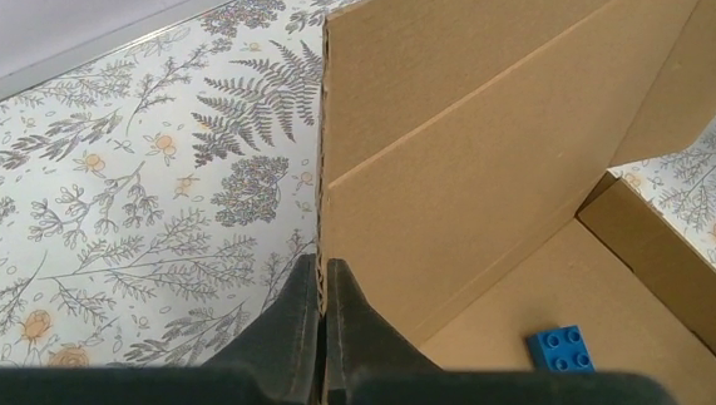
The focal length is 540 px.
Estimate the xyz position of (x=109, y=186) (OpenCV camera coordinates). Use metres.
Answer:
(-0.197, -0.013, 0.417)

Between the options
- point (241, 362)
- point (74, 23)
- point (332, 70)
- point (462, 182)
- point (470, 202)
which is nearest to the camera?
point (241, 362)

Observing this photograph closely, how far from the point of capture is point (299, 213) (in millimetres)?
423

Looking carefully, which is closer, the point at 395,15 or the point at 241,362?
the point at 241,362

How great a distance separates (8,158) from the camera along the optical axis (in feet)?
1.373

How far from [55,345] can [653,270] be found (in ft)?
1.424

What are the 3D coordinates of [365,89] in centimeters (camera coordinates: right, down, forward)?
(0.2, -2.6, 12.7)

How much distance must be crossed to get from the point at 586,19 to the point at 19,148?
1.392 ft

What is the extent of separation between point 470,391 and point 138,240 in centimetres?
40.7

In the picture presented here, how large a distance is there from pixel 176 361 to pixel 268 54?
27.7 centimetres

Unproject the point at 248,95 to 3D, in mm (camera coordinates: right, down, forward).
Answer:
(-96, -93, 467)

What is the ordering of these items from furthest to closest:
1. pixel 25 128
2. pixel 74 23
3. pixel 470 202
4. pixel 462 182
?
pixel 74 23 → pixel 25 128 → pixel 470 202 → pixel 462 182

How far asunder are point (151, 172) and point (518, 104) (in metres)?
0.319

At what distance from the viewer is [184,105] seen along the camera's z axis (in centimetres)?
45.6

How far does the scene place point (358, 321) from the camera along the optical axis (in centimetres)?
9.7

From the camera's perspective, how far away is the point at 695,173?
0.476m

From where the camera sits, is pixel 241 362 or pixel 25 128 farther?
pixel 25 128

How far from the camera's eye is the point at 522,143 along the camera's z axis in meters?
0.234

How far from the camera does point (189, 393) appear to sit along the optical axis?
0.032m

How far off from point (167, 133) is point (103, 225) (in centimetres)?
9.2

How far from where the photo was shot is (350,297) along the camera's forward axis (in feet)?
0.360

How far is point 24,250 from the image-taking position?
38.8cm

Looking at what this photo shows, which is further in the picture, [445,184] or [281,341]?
[445,184]
